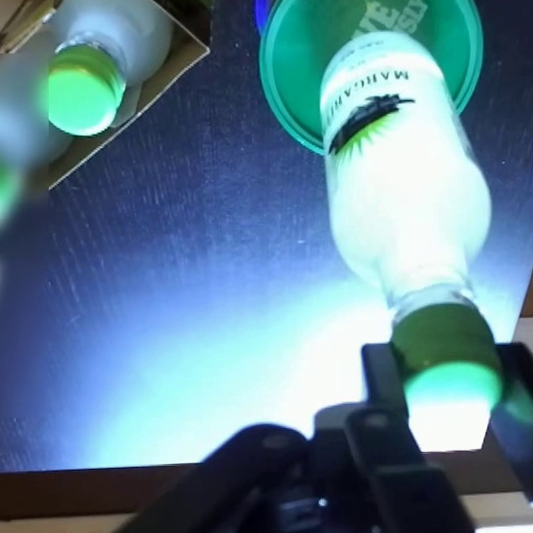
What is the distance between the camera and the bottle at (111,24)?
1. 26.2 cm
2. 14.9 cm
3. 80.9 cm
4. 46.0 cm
1.
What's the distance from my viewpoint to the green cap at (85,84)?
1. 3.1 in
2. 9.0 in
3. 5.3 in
2.
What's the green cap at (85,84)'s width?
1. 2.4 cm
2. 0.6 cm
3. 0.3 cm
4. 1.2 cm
1.
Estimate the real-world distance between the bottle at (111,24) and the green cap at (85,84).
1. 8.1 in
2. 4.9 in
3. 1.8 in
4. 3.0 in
3.
